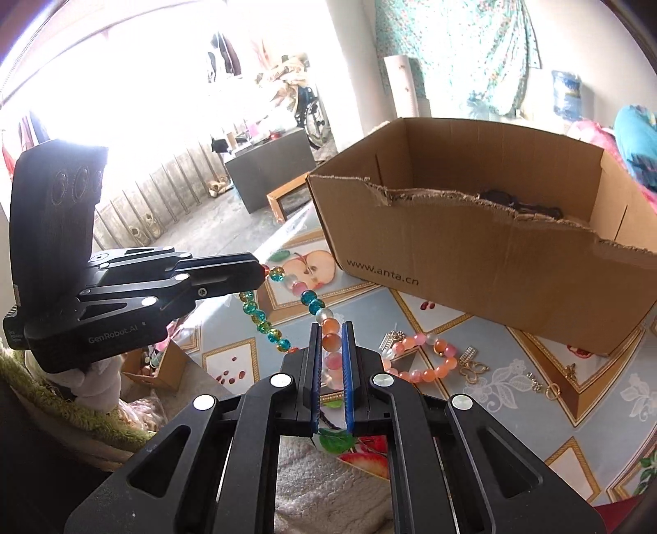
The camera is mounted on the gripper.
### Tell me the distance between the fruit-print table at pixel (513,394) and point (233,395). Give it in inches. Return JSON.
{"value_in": 8.0}

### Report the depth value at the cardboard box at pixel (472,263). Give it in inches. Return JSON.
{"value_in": 5.7}

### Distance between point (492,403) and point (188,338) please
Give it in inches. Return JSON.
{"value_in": 10.5}

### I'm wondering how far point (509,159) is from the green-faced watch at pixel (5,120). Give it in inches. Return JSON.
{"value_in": null}

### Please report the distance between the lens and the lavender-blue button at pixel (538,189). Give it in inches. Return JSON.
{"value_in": null}

